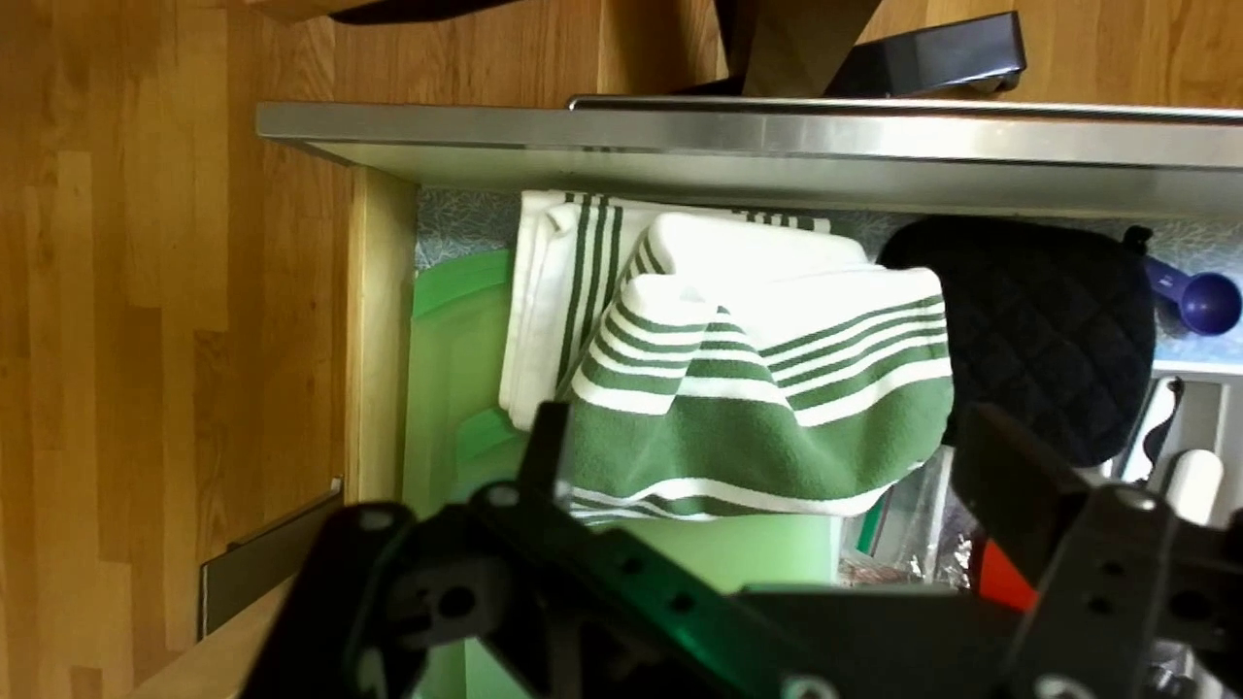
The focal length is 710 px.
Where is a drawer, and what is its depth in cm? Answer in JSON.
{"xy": [890, 153], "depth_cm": 36.0}
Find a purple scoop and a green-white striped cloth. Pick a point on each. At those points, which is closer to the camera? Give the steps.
Purple scoop: pixel (1206, 297), depth ≈ 50.9 cm
Green-white striped cloth: pixel (753, 372), depth ≈ 43.5 cm
Compare the depths: 43.5 < 50.9
Closer to the camera: green-white striped cloth
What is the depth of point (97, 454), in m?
1.195
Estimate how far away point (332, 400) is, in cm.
114.4
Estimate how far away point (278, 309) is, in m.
1.138
